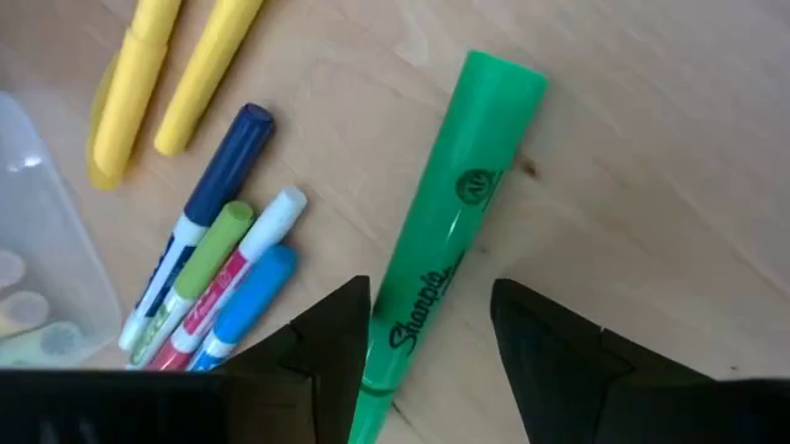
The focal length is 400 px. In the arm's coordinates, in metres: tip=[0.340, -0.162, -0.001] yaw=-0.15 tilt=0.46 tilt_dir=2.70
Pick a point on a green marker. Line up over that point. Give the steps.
Green marker: pixel (451, 234)
Spot straight below the gripper: (435, 295)
Gap right in the picture ≈ 0.007 m
Gap up in the picture ≈ 0.019 m
Picture right, in the arm's axes = (cos(yaw), sin(yaw)) = (cos(-0.15), sin(-0.15)) = (0.989, -0.149)
Picture up, in the arm's axes = (-sin(yaw), cos(yaw)) = (0.149, 0.989)
Move = gap right · picture right + gap up · picture up = 0.007 · (0.989, -0.149) + 0.019 · (0.149, 0.989) = (0.010, 0.018) m
New position = tip + move = (0.340, -0.162) + (0.010, 0.018) = (0.350, -0.144) m
Distance to move = √(0.010² + 0.018²) = 0.021 m
Lined up before moving (within 0.02 m)? 0.021 ≥ 0.02, so no
